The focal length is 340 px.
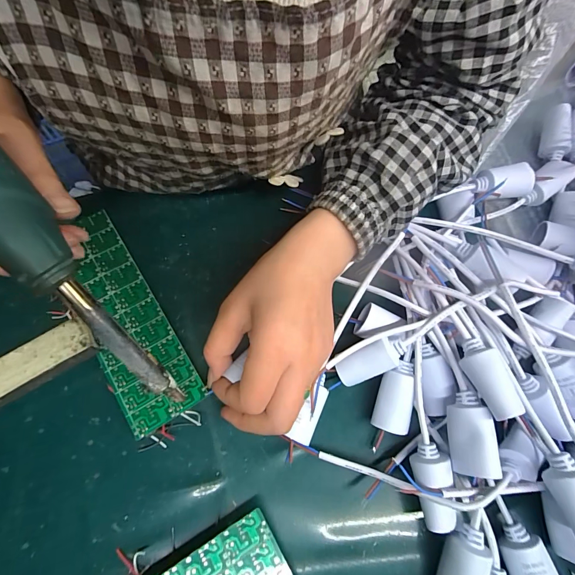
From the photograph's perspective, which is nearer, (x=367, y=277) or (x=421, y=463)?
(x=421, y=463)

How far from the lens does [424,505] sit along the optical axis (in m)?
0.219

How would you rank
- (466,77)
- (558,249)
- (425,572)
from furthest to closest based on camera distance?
(558,249) > (466,77) > (425,572)

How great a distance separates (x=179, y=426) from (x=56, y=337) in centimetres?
11.1

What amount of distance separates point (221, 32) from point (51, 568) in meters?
0.335

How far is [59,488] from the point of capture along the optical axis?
23.0 centimetres

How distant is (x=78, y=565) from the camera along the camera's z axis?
21.3cm

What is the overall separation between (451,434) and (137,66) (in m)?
0.288

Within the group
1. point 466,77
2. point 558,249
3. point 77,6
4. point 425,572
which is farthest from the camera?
point 558,249

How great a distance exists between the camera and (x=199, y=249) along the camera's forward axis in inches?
12.16

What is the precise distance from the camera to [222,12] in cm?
15.5

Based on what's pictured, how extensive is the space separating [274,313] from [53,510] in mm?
210

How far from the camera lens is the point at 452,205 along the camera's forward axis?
1.026ft

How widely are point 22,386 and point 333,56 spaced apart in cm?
28.8

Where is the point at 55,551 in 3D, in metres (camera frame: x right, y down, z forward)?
(-0.157, 0.179, 0.216)

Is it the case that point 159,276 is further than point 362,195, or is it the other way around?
point 159,276

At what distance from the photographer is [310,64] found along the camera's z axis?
0.575 ft

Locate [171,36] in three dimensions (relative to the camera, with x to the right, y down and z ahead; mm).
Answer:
(-54, -115, 159)

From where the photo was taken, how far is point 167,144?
0.703ft

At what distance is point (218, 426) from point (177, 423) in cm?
3.1

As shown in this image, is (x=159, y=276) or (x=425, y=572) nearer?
(x=425, y=572)

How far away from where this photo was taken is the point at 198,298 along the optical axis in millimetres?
291

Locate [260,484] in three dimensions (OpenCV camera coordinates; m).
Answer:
(-0.020, 0.144, 0.238)
